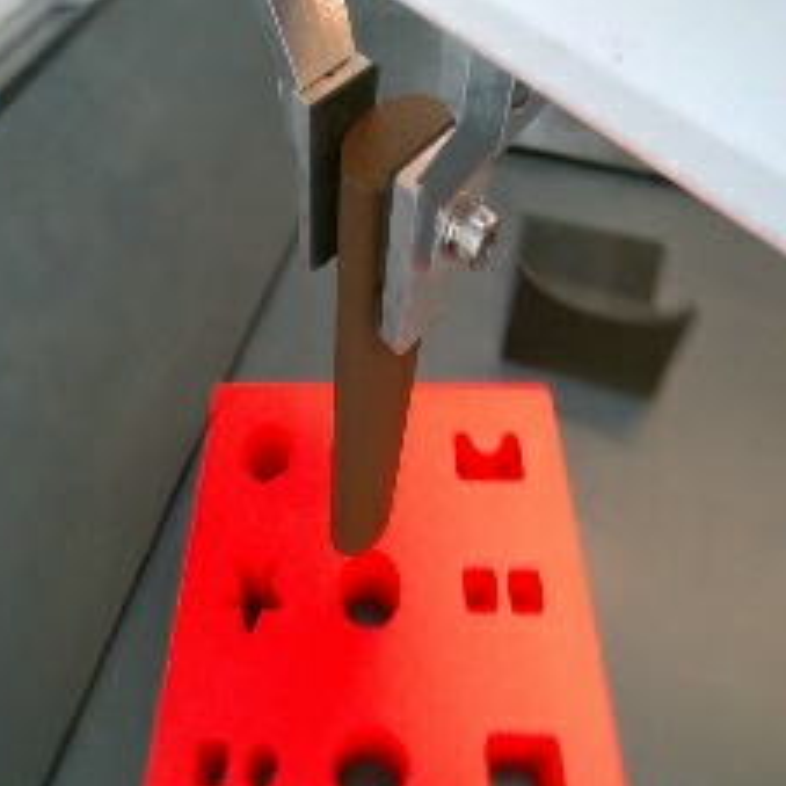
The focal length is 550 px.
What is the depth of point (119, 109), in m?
0.417
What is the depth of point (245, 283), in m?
0.475
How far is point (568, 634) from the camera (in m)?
0.290
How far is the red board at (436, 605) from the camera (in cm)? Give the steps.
Real size ≈ 22.6 cm
Edges: (182, 605), (589, 605)
Size in pixels = 589 - 182 = 407 px
Depth = focal length * real size / size in pixels = 550 * 22.6 / 407 = 30.5 cm
